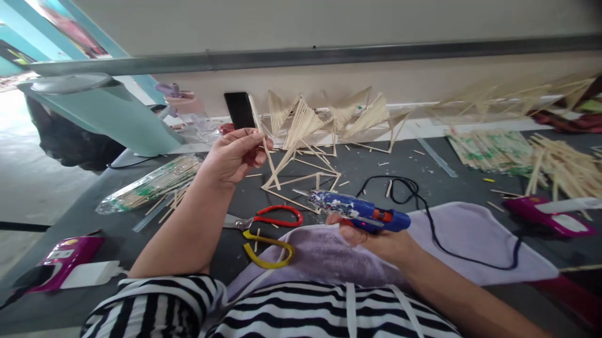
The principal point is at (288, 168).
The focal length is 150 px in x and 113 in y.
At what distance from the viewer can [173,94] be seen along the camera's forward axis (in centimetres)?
38.4

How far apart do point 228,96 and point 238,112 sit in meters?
0.068

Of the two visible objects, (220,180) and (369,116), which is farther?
(369,116)

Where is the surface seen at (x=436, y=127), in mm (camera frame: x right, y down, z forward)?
(551, -203, 554)

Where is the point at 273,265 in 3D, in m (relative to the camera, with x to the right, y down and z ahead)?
(-0.026, 0.224, 0.260)

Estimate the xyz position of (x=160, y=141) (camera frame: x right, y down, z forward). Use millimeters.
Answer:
(-403, -114, 467)

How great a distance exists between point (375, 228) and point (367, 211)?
0.148 ft

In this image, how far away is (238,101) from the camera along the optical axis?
49.2 centimetres

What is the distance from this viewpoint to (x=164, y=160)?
47.9 centimetres

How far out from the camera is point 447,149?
48.3 cm

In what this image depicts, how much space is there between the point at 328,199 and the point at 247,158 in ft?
0.471

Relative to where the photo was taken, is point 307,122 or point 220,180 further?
point 307,122

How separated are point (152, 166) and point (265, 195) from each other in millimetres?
384

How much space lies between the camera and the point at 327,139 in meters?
0.525

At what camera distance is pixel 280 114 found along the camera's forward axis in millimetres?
502

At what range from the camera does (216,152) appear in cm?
19.8

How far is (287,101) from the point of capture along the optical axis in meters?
0.541

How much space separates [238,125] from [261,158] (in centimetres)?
40.7

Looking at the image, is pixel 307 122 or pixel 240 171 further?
pixel 307 122

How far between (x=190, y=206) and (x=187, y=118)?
0.389 metres

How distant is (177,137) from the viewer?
508 millimetres
